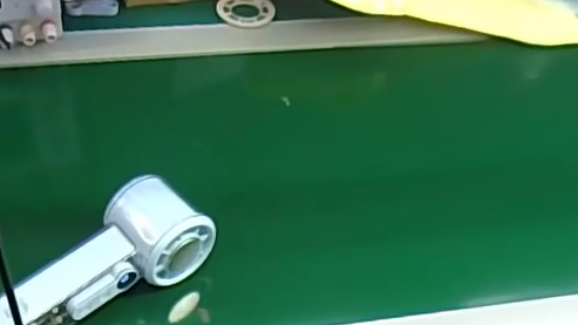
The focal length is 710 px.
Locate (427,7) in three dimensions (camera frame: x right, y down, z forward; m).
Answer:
(0.131, -0.148, 0.698)

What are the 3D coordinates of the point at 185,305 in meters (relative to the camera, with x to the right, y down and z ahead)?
(-0.076, 0.105, 0.513)

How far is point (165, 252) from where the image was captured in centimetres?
46.0

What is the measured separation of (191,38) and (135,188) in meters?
0.261

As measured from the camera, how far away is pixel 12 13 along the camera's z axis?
60.8 cm

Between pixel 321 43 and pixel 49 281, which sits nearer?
pixel 49 281

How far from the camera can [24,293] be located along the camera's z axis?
0.435m

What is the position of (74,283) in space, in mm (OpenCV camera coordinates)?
(-140, 79, 450)

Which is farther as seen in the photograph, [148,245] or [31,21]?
[31,21]

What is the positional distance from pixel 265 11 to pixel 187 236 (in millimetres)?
337

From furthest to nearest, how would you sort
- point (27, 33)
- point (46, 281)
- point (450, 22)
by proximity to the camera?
point (450, 22) → point (27, 33) → point (46, 281)

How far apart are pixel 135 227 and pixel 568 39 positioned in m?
0.513

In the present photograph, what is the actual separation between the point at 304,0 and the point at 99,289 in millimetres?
400

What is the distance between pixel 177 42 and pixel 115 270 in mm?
308

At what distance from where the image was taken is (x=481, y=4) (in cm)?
76.0

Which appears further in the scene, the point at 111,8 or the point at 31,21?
the point at 111,8

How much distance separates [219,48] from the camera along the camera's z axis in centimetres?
71.5

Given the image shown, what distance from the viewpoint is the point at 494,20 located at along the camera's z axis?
2.445 ft

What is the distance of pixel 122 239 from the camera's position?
0.470m

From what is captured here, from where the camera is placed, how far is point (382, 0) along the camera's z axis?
67.9 cm

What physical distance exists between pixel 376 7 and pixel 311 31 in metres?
0.083

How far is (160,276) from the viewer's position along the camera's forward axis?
1.551 feet

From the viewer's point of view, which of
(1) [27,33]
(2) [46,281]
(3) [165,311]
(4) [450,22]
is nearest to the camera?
(2) [46,281]
